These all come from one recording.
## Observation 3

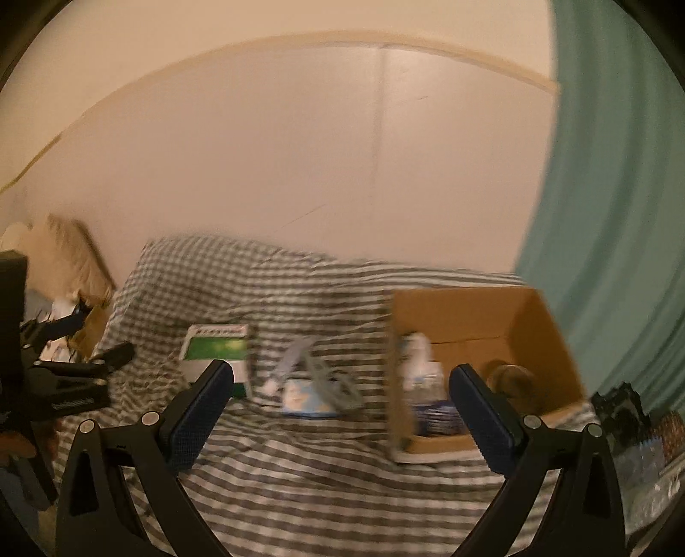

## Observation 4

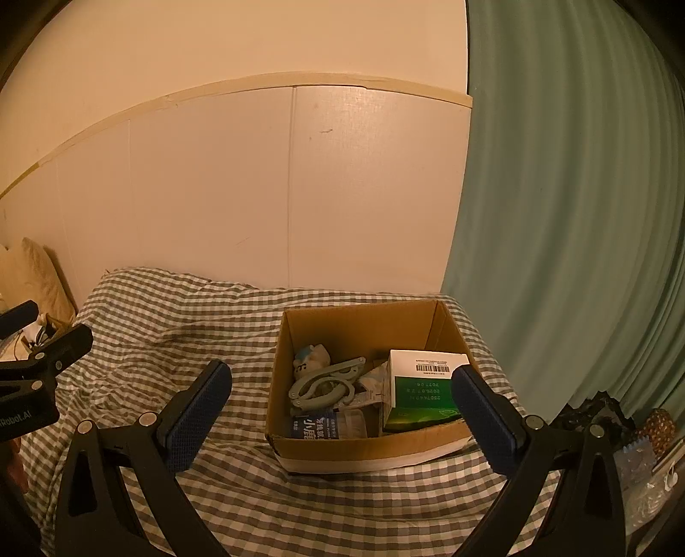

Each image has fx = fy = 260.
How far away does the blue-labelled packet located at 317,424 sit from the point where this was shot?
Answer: approx. 24.3 cm
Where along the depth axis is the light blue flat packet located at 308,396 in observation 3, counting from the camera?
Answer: approx. 31.6 cm
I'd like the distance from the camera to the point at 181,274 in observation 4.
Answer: approx. 49.9 cm
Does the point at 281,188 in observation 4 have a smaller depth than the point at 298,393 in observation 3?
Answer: no
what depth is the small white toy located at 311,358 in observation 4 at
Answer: approx. 33.1 cm
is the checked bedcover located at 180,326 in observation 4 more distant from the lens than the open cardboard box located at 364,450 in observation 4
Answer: yes
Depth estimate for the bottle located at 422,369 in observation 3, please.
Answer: approx. 29.2 cm
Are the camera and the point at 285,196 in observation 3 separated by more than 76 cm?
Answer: no
